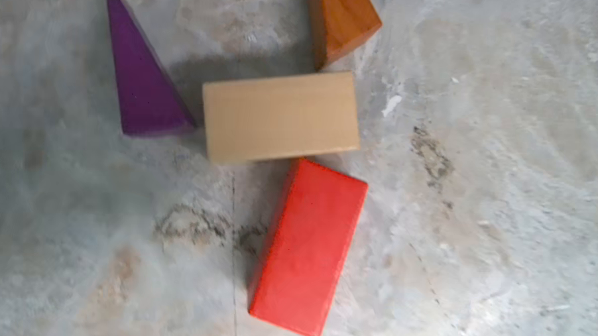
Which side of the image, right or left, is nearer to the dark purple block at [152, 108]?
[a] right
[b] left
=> b
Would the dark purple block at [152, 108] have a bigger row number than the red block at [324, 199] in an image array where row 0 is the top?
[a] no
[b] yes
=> a
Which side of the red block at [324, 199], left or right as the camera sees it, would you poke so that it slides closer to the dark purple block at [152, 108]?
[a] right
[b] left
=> a
